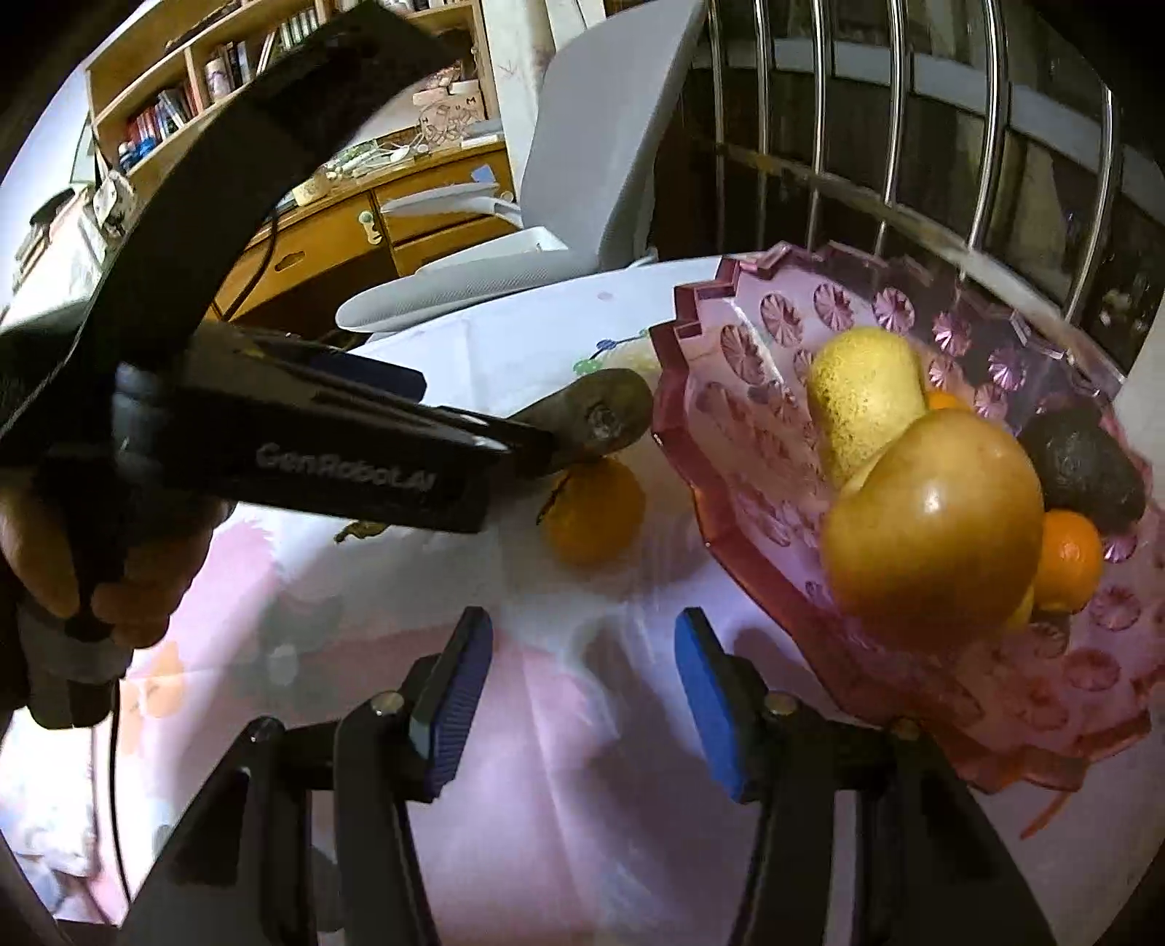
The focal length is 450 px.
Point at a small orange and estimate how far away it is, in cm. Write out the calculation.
Pixel: (592, 514)
Opposite edges: (545, 539), (639, 485)
Size in pixels = √((639 - 545)² + (539 - 485)²) = 108 px
Real size ≈ 3.9 cm
Distance = focal length × real size / size in pixels = 450 × 3.9 / 108 = 16.2 cm
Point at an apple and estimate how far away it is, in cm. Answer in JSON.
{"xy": [932, 543], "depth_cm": 7.0}
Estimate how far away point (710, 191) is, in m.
0.613
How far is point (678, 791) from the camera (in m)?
0.119
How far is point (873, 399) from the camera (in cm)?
12.8
